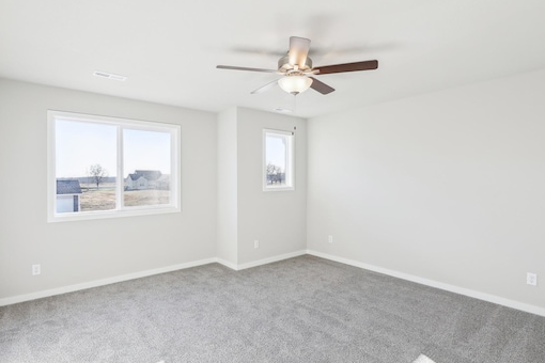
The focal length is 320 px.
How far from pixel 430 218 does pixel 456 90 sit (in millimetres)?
1597

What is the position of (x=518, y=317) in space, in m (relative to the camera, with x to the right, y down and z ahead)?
(2.42, 1.34, 3.15)

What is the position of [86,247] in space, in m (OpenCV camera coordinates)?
(-2.32, 0.82, 3.92)

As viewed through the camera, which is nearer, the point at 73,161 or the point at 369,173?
the point at 73,161

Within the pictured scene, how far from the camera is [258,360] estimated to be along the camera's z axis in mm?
2406

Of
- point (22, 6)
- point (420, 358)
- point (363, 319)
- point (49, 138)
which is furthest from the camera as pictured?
point (49, 138)

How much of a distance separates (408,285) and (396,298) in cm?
53

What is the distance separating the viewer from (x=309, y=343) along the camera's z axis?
8.71 feet

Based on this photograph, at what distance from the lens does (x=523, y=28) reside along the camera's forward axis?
7.67 ft

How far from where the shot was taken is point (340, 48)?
2629 millimetres

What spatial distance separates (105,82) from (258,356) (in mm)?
3232

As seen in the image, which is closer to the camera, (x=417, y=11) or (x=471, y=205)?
(x=417, y=11)

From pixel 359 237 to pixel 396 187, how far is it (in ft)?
3.26

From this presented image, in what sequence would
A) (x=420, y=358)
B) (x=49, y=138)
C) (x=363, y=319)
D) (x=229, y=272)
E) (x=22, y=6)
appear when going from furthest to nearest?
(x=229, y=272) → (x=49, y=138) → (x=363, y=319) → (x=420, y=358) → (x=22, y=6)

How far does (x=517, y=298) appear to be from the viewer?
3390 millimetres

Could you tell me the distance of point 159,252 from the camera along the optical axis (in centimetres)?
457

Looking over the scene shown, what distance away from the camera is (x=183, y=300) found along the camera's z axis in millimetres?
3560

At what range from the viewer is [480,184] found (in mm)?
3652

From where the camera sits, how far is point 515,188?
3.40 meters

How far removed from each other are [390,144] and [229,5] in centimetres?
322

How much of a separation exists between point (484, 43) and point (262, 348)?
3059mm

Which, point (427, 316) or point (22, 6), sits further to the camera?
point (427, 316)

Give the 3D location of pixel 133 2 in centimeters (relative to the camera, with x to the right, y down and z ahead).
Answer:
(-88, -113, 198)
